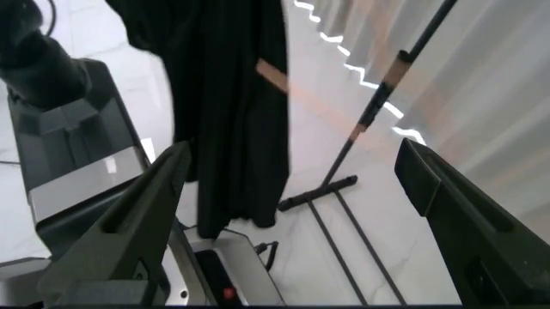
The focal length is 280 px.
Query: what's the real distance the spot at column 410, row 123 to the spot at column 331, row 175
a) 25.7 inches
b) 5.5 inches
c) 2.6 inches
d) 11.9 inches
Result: a
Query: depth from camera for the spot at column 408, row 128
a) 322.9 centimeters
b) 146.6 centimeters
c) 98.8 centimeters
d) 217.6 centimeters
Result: b
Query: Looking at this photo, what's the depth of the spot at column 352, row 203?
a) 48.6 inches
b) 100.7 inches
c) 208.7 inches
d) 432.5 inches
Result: a
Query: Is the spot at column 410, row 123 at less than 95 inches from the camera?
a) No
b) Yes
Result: b
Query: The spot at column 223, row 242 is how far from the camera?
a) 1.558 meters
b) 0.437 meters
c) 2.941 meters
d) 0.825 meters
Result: d
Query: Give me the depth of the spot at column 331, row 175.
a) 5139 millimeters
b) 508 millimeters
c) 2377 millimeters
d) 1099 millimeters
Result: d
